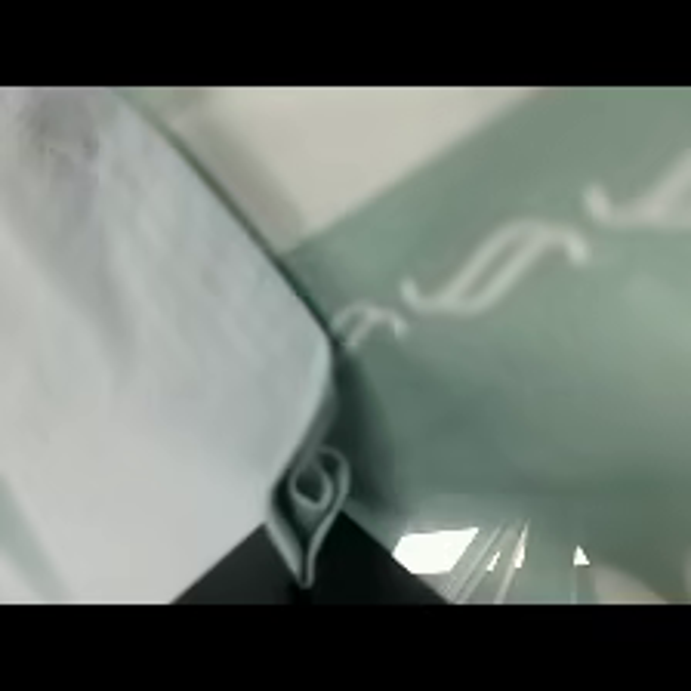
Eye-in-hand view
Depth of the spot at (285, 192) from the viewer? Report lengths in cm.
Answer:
15
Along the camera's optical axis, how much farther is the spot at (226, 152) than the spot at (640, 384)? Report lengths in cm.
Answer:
3
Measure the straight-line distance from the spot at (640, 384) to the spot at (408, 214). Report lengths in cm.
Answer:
5
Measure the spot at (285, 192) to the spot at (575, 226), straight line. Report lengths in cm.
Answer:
6
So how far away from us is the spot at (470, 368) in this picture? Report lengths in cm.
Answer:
14
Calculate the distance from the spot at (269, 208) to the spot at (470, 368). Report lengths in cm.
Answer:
5
